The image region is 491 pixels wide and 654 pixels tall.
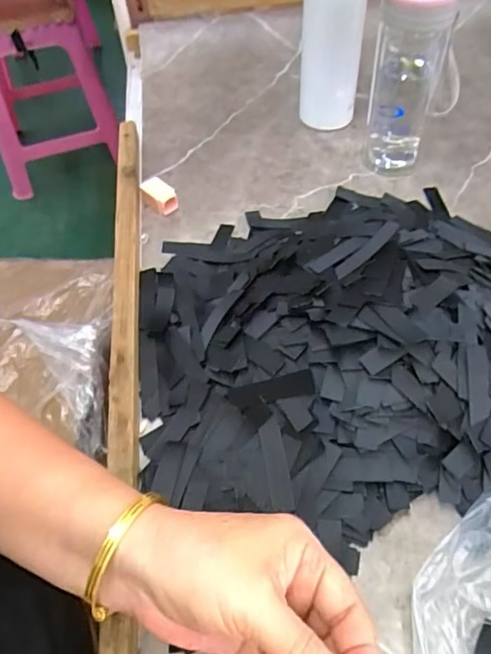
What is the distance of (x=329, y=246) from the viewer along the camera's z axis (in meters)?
0.448

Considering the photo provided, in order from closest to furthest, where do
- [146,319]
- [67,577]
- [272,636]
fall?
[272,636], [67,577], [146,319]

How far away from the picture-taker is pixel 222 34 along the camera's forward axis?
2.530 feet

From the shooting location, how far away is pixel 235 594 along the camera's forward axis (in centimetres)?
22.7

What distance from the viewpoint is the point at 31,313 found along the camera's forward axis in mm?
738

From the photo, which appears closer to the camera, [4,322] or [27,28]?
[4,322]

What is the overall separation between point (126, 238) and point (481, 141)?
0.418 m

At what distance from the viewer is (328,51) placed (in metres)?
0.609

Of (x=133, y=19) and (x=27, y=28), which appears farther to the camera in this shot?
(x=27, y=28)

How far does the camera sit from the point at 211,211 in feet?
1.865

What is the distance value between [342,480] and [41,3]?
150.6cm

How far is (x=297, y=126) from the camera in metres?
0.641

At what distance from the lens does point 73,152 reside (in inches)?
61.66

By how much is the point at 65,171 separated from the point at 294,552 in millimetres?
1546

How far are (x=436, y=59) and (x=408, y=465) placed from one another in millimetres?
382

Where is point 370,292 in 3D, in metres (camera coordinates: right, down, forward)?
(0.091, -0.025, 0.390)

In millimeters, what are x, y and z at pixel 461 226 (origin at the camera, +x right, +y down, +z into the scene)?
(213, -99, 528)

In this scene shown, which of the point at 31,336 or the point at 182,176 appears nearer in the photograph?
the point at 182,176

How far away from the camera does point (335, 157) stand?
0.613 metres

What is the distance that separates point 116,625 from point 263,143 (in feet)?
1.670

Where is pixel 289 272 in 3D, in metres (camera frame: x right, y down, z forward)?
(0.035, -0.044, 0.434)

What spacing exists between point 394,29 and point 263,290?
10.77 inches

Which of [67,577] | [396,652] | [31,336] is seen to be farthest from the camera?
[31,336]
